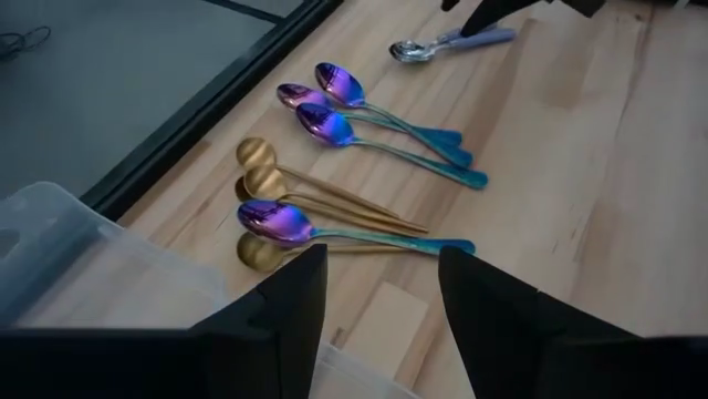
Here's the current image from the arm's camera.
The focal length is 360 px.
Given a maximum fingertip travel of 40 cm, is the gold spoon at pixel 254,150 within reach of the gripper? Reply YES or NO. YES
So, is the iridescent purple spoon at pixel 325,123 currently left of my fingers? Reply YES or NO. YES
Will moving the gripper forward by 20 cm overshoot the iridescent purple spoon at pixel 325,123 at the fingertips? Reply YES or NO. NO
